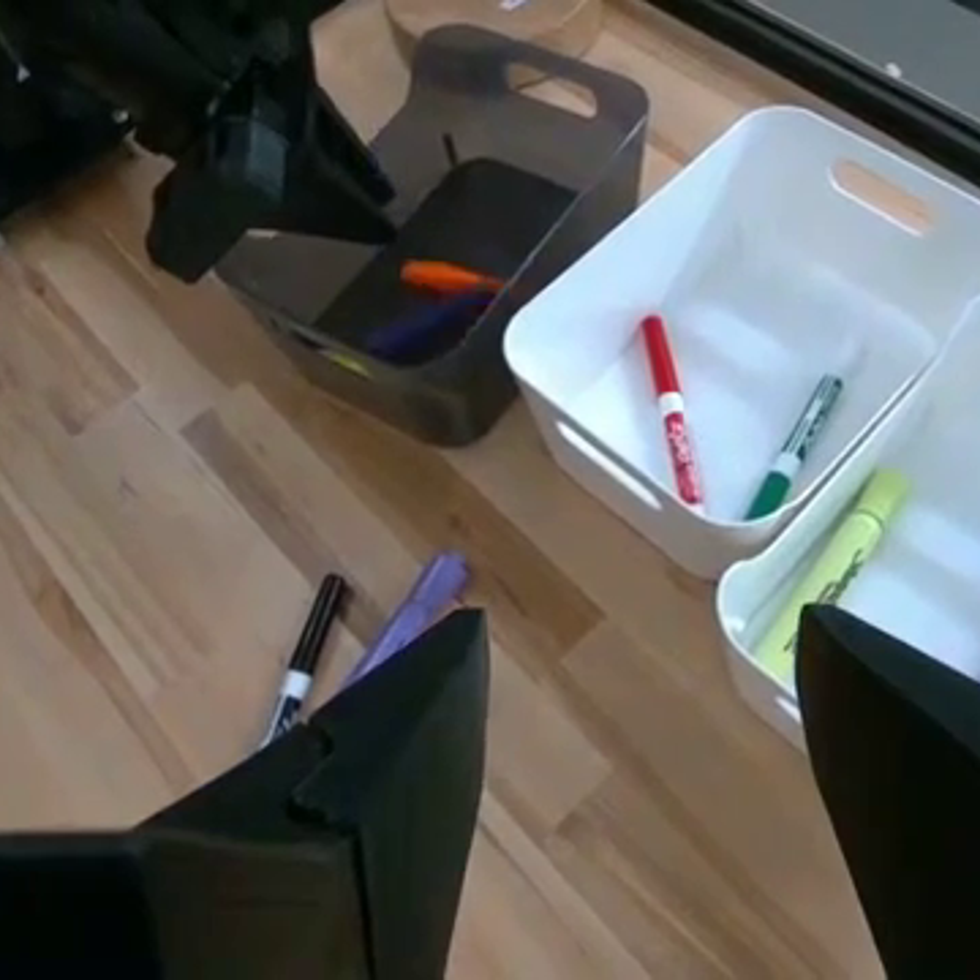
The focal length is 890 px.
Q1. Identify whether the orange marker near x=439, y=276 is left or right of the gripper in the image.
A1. Left.

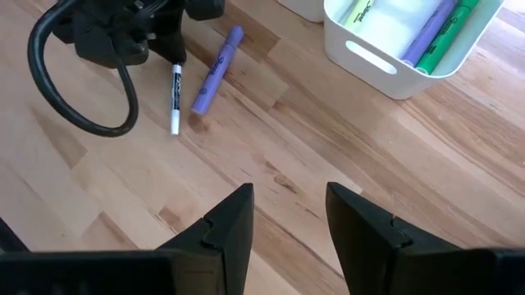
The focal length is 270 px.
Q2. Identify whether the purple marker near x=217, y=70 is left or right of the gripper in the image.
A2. Left.

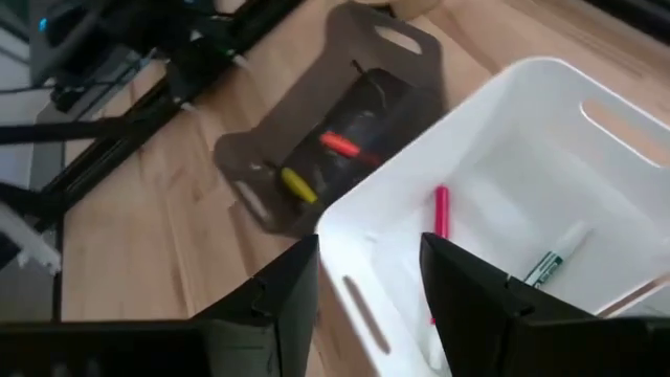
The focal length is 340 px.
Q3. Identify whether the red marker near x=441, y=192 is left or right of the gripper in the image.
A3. Right.

